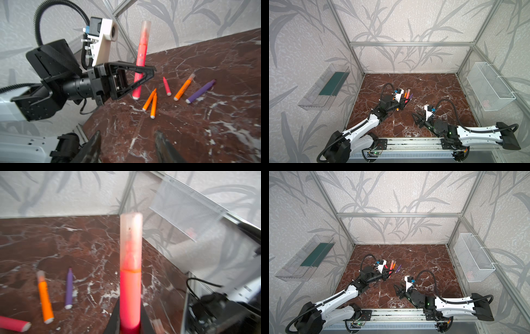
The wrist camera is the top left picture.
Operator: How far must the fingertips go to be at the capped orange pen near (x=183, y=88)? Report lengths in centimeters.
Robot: 34.0 cm.
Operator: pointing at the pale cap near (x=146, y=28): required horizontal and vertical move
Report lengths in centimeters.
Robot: Right by 3.5 cm, up by 9.4 cm.
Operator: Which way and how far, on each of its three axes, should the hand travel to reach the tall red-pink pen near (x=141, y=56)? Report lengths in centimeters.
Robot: Right by 2.7 cm, up by 5.2 cm, forward by 10.3 cm.
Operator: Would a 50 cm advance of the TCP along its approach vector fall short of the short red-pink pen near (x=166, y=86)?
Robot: No.
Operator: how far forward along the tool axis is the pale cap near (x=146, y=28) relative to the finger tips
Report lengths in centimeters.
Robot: 11.4 cm.
